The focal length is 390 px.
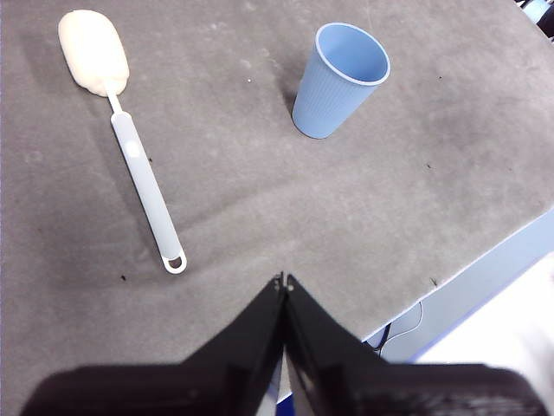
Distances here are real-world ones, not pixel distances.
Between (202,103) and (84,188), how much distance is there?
16.2 centimetres

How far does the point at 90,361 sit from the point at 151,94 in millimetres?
275

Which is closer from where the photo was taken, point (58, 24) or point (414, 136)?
point (58, 24)

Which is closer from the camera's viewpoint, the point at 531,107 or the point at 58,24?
the point at 58,24

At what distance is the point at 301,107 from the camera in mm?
438

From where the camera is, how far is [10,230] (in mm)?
321

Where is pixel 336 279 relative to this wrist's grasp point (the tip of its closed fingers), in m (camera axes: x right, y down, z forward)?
(0.053, 0.045, 0.263)

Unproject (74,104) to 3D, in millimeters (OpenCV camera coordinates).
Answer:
(-209, -104, 396)

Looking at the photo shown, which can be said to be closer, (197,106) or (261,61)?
(197,106)

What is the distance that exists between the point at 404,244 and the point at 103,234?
311 mm

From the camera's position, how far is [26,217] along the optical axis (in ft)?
1.08

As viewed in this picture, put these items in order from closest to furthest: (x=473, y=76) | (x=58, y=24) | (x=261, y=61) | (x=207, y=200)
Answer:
(x=207, y=200) → (x=58, y=24) → (x=261, y=61) → (x=473, y=76)

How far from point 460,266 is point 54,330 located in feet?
1.35

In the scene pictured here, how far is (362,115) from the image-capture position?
525 millimetres

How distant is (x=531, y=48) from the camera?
77.2 cm

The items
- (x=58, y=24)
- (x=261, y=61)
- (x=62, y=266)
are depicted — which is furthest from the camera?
(x=261, y=61)

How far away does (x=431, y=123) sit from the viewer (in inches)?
22.24

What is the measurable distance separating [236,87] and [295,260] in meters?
0.23

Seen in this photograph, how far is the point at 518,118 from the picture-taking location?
0.64 metres

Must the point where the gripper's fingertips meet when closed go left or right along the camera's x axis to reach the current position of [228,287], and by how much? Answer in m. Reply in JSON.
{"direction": "left", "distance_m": 0.050}

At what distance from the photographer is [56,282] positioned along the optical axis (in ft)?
1.03

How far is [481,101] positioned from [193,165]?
483 mm

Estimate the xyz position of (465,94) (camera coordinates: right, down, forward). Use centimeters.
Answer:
(28.7, -18.1, 62.6)

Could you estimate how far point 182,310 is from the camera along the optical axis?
1.095 ft

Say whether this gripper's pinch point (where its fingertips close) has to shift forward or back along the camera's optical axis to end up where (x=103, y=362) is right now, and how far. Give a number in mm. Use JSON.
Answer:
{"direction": "forward", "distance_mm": 166}

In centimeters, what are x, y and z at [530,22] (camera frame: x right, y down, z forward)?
(51.6, -38.9, 82.2)

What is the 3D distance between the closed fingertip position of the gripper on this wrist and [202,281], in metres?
0.23
